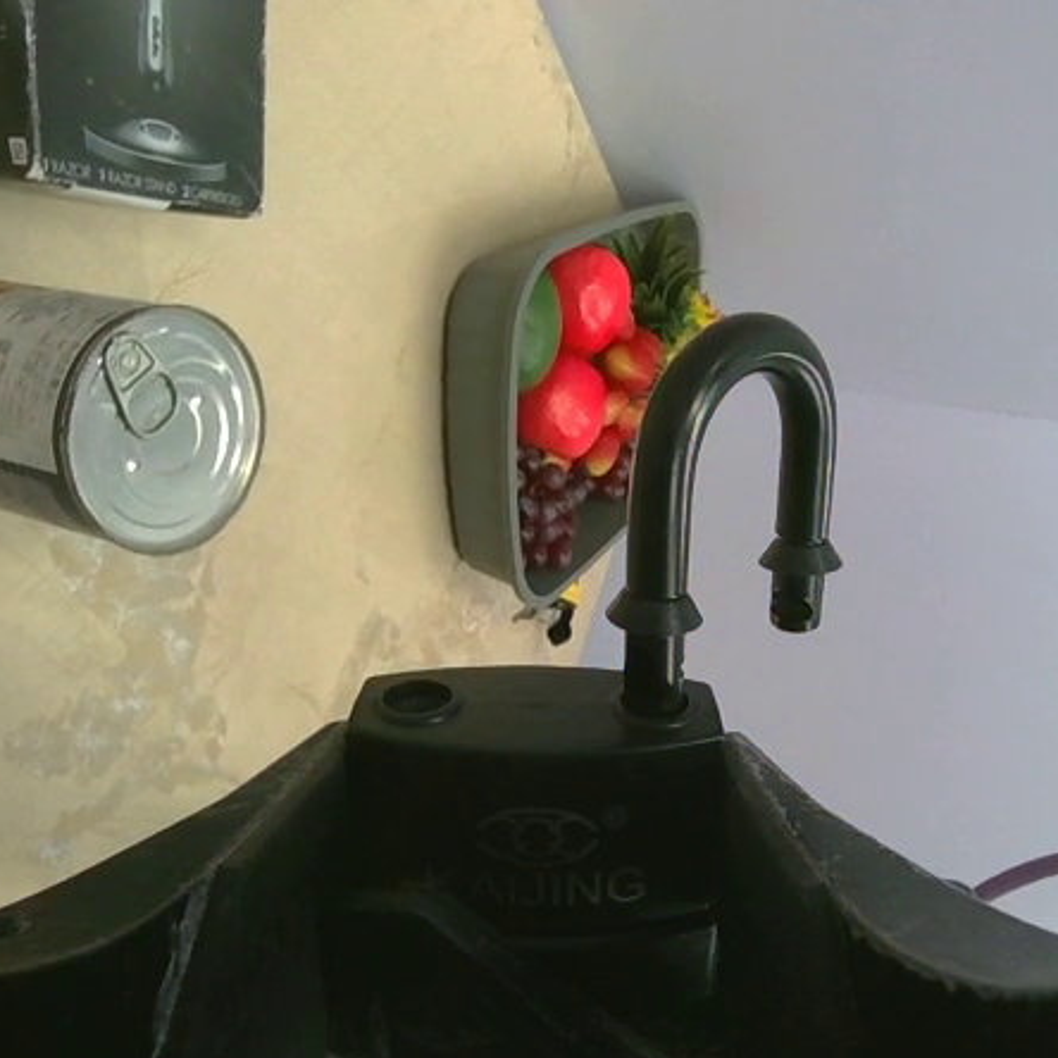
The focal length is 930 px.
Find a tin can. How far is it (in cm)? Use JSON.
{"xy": [91, 415], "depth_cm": 25.1}
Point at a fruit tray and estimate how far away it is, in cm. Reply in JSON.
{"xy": [537, 327], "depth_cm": 57.6}
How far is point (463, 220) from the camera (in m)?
0.579
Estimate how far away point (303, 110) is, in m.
0.438
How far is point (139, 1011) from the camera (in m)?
0.065
